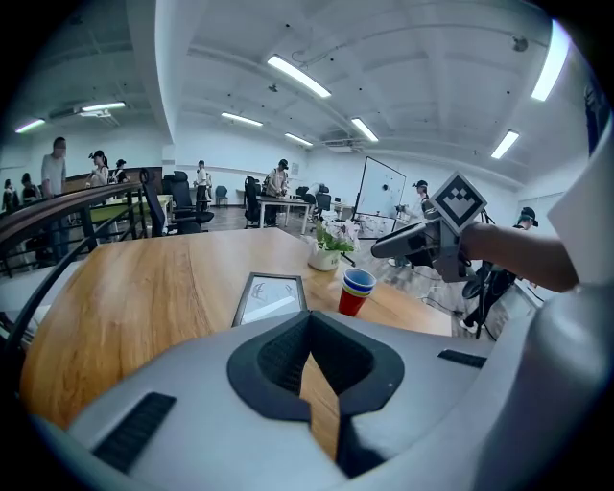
I'd like to know the distance between pixel <258, 202> and pixel <236, 153>. Give it in feet.

11.6 feet

I'd like to know the distance between pixel <327, 212> and pixel <204, 135>. Give it in feet.

15.7 feet

I'd like to know the distance between pixel <274, 123> and pixel <291, 222>. Give it in feet.

12.1 feet

i need the depth for pixel <327, 212>
Give it in feet.

12.2 feet

i need the depth for pixel <353, 173>
Give it in feet.

17.0 feet

